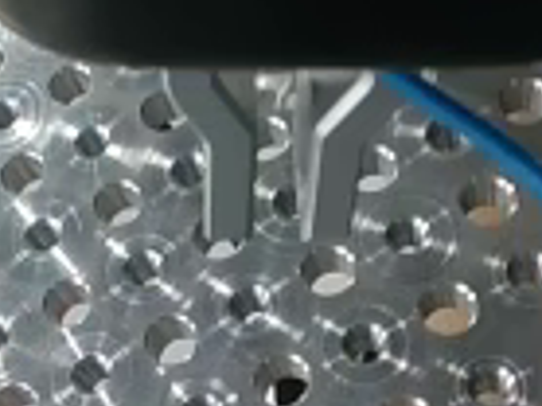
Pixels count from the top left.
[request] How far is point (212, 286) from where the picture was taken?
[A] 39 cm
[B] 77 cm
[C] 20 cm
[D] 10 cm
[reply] C
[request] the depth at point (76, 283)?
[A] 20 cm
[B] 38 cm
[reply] A
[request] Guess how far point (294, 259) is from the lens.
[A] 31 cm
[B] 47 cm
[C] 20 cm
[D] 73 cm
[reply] C
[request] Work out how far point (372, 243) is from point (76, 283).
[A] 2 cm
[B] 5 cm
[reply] B
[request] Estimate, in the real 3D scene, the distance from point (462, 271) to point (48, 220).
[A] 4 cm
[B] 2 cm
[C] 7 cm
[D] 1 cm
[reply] C
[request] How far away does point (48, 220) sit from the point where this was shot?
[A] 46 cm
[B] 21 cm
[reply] B
